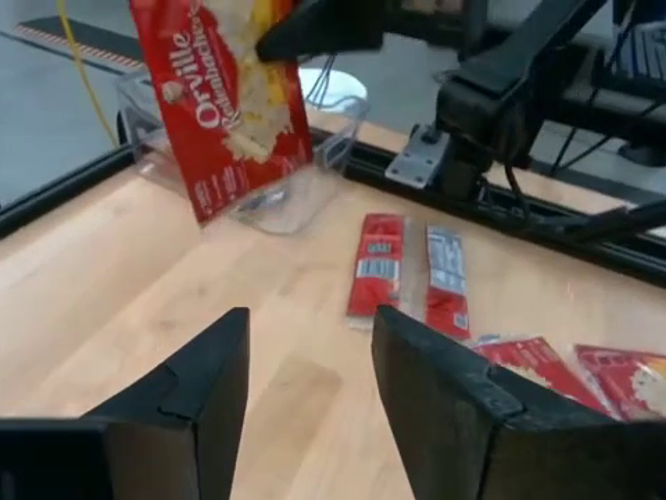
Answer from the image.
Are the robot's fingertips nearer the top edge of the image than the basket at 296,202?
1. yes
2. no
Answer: 2.
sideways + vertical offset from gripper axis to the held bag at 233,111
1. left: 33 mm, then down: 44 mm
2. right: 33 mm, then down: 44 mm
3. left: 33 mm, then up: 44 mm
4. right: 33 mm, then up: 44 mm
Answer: 3.
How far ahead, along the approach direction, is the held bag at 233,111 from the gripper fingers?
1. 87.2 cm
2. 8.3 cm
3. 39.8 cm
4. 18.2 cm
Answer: 4.
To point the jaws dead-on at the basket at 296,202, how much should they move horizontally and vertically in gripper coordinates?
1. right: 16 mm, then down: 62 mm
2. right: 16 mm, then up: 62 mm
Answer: 1.
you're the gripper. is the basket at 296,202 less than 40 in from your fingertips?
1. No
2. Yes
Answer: 2.
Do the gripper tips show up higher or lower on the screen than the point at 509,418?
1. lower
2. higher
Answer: 2.
